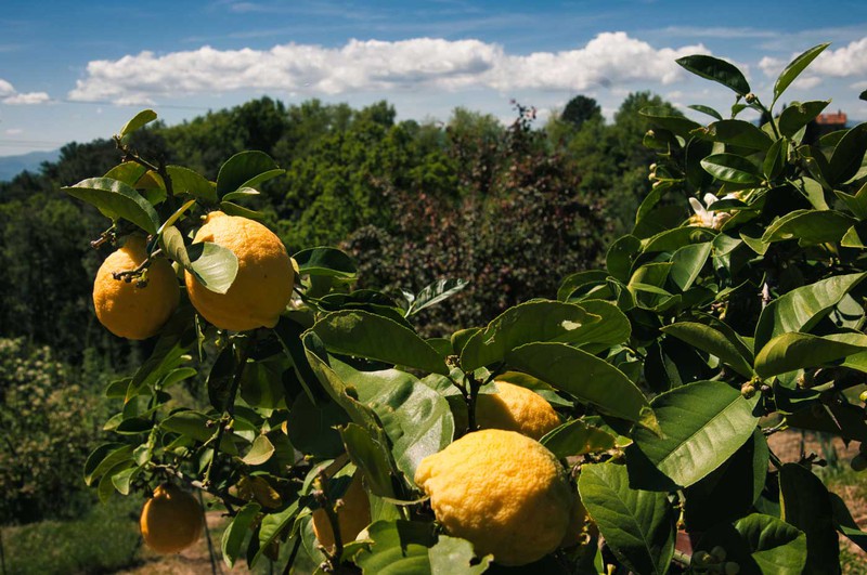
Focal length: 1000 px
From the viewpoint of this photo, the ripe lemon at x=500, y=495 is 22.7 inches away.
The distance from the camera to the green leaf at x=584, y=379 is 24.3 inches.
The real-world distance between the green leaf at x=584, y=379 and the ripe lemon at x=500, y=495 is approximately 3.7 inches.
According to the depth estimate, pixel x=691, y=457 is 25.9 inches from the camera.
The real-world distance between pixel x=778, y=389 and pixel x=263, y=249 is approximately 15.4 inches.
